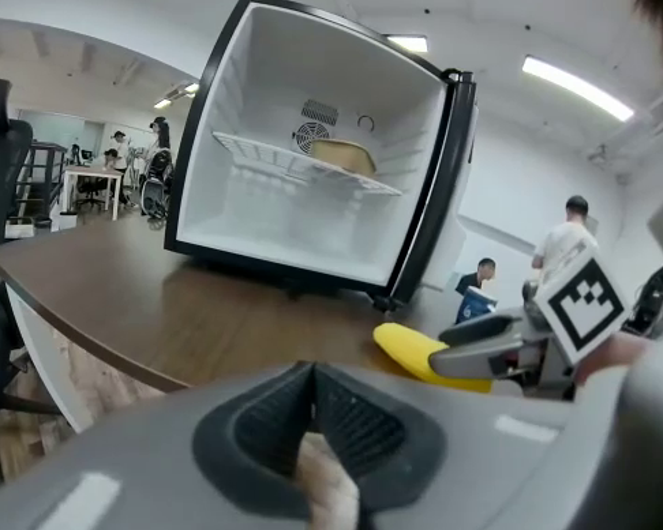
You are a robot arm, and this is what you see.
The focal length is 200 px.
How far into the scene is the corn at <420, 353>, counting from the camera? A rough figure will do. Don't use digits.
twenty-three centimetres
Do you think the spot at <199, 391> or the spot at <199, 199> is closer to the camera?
the spot at <199, 391>
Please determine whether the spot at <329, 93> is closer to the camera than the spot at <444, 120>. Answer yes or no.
no
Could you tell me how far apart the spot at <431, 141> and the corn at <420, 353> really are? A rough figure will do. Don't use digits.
thirty-five centimetres
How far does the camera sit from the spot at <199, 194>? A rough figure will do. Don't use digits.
twenty-nine centimetres
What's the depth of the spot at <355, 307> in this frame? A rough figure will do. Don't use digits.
thirty-seven centimetres
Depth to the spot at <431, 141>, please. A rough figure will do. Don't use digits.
thirty-three centimetres
